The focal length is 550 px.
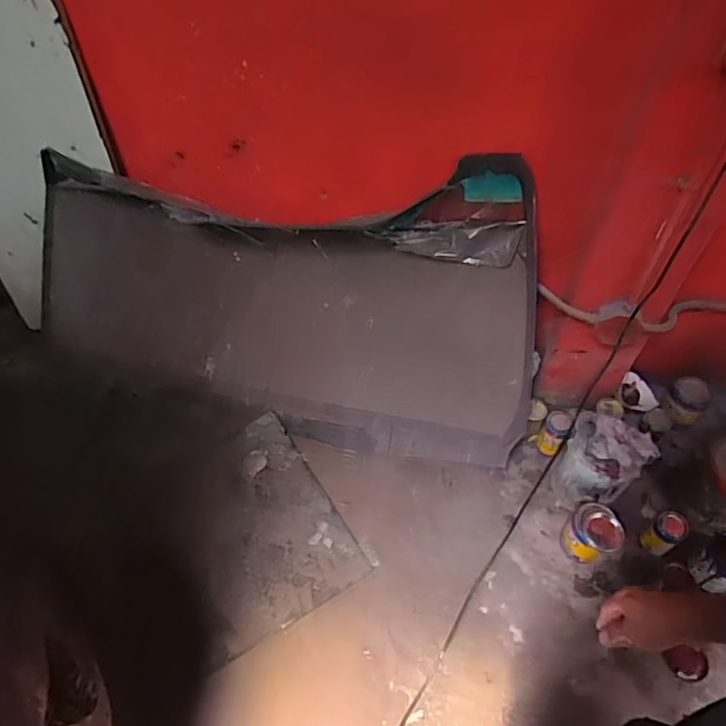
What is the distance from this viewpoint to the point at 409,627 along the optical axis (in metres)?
1.276

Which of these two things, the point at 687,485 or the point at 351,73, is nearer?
the point at 351,73

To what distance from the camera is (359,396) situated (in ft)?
5.016

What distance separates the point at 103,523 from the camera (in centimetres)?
136.4

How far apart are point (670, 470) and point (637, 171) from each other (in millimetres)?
799

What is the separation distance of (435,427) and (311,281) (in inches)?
20.43

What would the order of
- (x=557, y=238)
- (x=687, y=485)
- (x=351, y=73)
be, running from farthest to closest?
(x=687, y=485) > (x=557, y=238) > (x=351, y=73)

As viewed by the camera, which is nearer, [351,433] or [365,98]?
[365,98]

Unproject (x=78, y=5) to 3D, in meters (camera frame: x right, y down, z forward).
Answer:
(-0.634, -0.795, 1.216)

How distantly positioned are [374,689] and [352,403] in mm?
693

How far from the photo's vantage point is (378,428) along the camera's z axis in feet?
5.018

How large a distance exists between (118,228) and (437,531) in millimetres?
1114

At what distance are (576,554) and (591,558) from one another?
0.122 ft

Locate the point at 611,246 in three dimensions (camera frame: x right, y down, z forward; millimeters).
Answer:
(601, -280, 1318)

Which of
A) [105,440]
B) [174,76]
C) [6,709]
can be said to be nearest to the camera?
[6,709]

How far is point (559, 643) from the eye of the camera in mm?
1254

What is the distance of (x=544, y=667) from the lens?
4.031ft

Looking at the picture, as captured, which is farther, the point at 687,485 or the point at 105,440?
the point at 105,440

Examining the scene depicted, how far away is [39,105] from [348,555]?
1261 mm

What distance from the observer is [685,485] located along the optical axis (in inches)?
57.70

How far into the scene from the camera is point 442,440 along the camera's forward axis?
1.492 metres

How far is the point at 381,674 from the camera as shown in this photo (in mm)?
1225

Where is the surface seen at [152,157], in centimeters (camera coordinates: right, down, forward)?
(-53.0, -51.7, 137.5)
